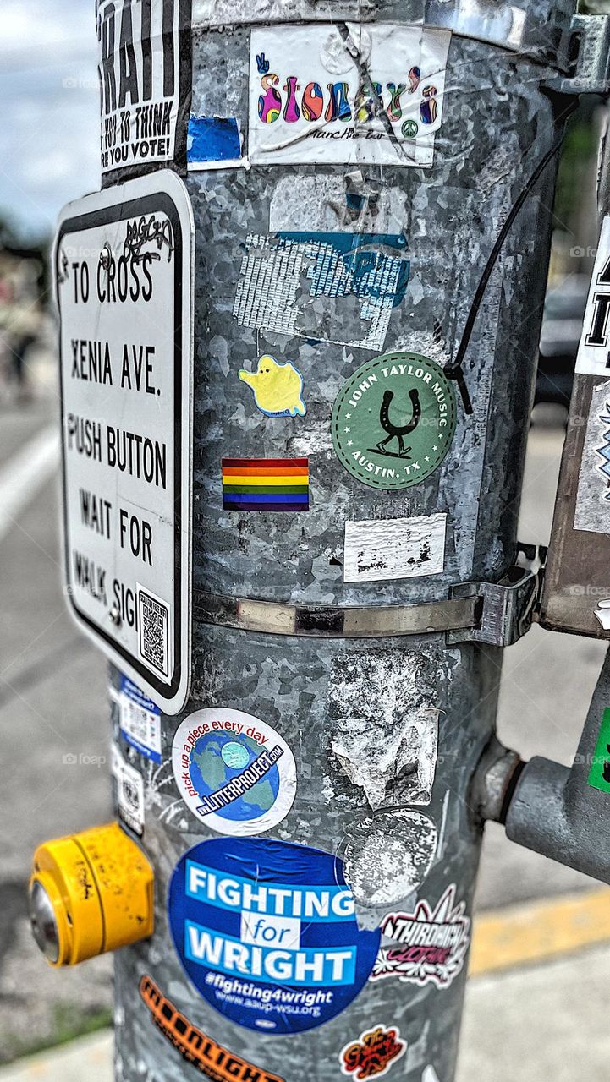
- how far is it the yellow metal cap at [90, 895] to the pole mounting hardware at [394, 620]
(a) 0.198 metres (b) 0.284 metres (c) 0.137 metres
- b
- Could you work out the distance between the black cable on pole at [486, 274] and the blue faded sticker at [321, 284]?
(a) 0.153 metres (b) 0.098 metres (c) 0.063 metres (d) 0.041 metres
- b
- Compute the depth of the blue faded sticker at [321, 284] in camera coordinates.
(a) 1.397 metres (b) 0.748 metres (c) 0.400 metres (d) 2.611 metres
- b
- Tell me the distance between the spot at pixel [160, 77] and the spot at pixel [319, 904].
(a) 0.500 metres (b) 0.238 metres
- a
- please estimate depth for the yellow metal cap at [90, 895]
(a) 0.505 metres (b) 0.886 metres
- b
